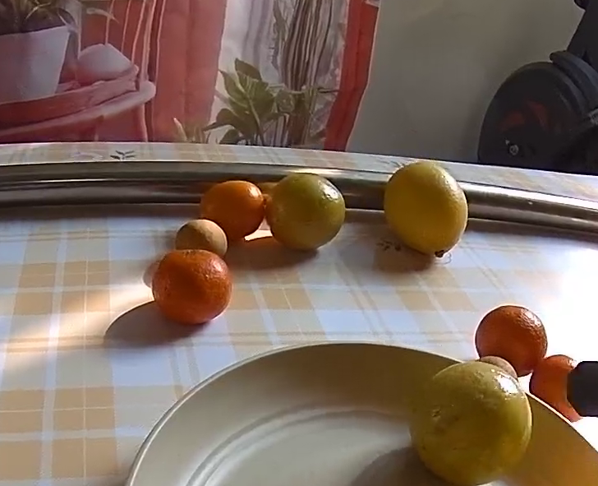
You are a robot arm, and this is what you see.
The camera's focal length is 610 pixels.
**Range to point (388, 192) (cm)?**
40cm

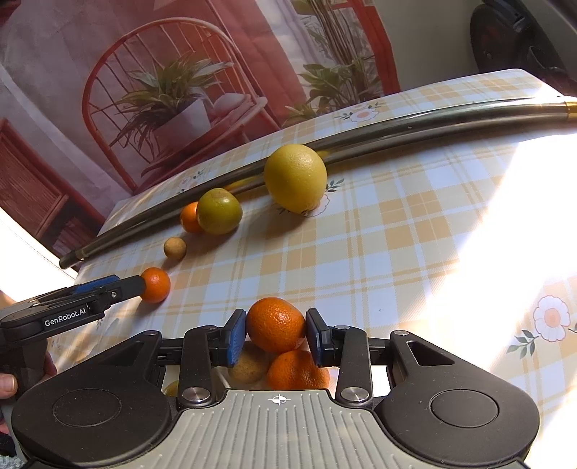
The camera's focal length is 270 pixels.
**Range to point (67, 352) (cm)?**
31cm

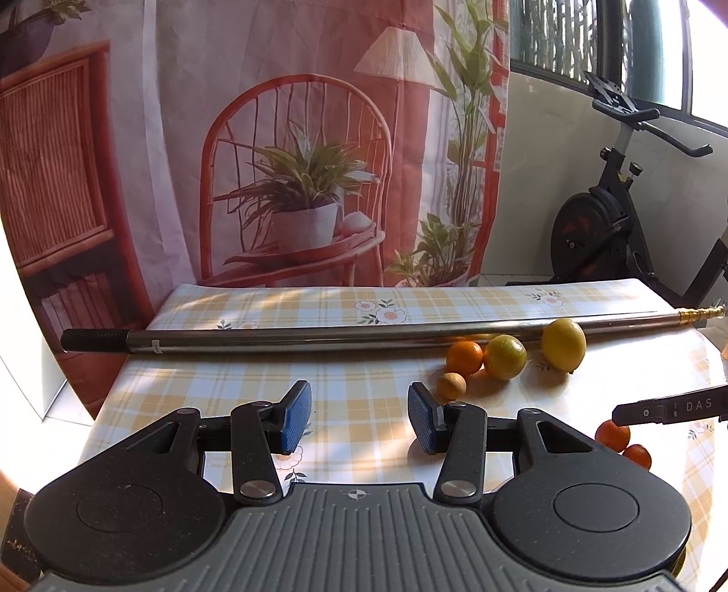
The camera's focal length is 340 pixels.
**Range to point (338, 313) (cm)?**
44cm

